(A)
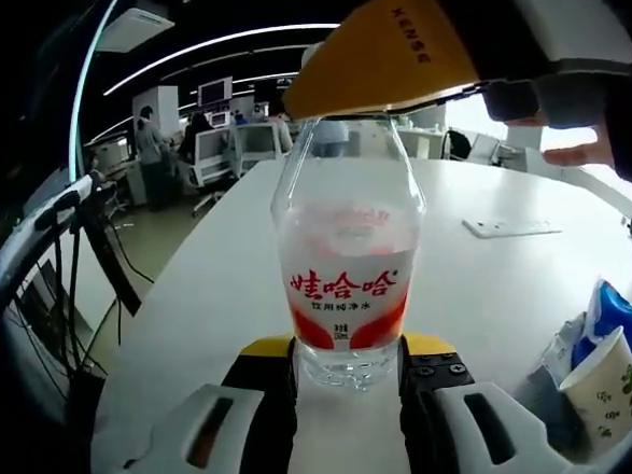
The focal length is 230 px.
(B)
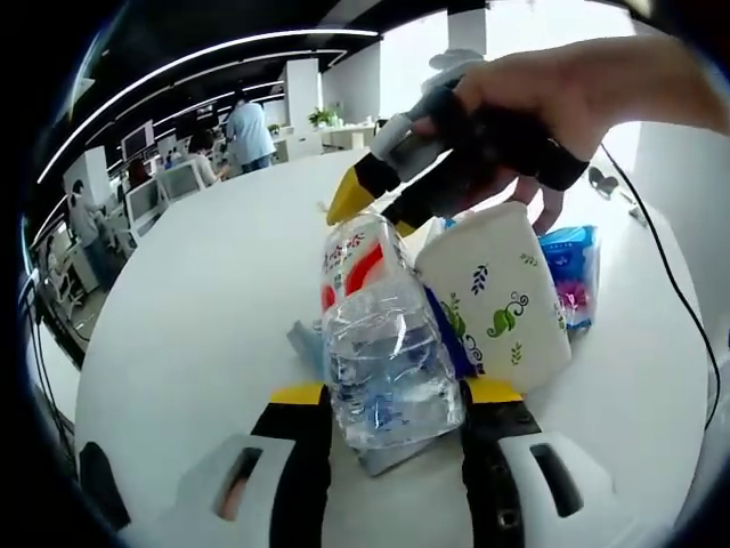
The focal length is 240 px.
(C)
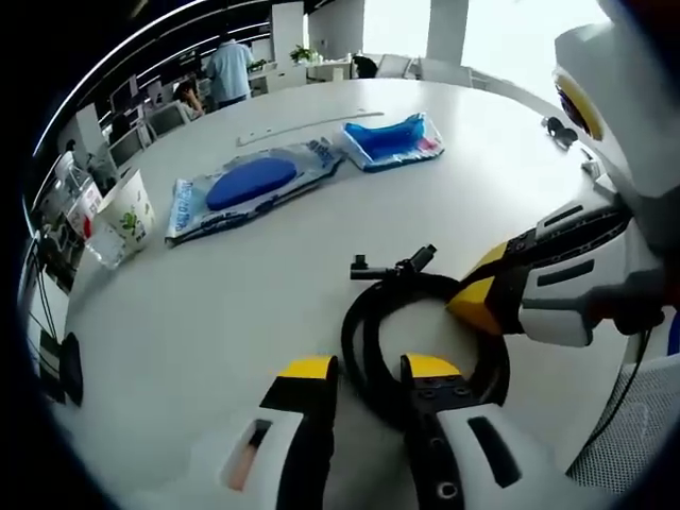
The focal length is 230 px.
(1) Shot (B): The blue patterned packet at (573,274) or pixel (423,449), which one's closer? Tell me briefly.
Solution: pixel (423,449)
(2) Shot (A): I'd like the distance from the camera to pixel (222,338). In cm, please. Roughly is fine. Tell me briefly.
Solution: Maybe 17 cm.
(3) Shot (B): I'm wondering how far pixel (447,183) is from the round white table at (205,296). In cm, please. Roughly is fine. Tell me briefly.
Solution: Straight line: 25 cm.
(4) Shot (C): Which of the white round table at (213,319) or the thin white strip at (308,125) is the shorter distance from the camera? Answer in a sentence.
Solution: The white round table is closest.
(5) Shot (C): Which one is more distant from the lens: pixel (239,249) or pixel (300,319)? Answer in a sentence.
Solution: Pixel (239,249) is the more distant one.
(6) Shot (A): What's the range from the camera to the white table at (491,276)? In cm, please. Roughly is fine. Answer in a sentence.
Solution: It's about 20 cm away.
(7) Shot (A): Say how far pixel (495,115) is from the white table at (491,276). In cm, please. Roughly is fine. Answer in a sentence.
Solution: The distance is about 21 cm.
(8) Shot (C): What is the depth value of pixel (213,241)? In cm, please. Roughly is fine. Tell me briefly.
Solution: Roughly 18 cm from the viewpoint.
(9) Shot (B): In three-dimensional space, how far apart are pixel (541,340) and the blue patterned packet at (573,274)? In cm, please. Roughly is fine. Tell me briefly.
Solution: roughly 7 cm
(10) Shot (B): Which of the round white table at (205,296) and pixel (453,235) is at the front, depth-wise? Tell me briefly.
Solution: Pixel (453,235).
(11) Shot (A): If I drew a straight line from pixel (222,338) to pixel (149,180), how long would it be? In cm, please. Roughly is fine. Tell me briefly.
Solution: 336 cm
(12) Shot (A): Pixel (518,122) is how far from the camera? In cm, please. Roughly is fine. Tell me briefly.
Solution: Estimated at 6 cm.
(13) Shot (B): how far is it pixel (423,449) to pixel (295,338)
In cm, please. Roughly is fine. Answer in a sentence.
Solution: I'd say 11 cm.
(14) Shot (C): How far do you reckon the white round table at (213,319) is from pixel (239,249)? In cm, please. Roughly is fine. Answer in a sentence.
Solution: They're about 7 cm apart.
